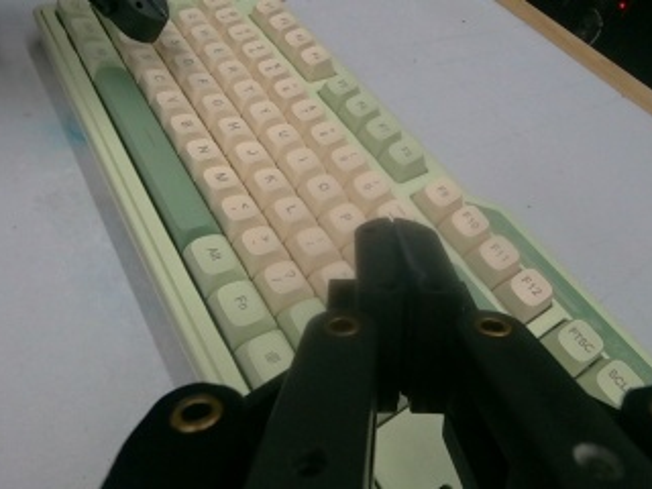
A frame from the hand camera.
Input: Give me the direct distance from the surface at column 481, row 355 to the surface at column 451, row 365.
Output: Around 1.2 cm
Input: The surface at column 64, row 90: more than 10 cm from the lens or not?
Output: Yes
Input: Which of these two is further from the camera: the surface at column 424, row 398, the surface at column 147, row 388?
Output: The surface at column 147, row 388
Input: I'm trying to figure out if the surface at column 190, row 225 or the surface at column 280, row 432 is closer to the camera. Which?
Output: The surface at column 280, row 432
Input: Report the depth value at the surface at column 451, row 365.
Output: Around 7.6 cm
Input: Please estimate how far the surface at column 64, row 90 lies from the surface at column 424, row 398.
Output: Around 26.4 cm
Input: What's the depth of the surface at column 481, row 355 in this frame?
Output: Around 6.5 cm
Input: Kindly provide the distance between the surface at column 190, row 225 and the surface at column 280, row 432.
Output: Around 13.6 cm
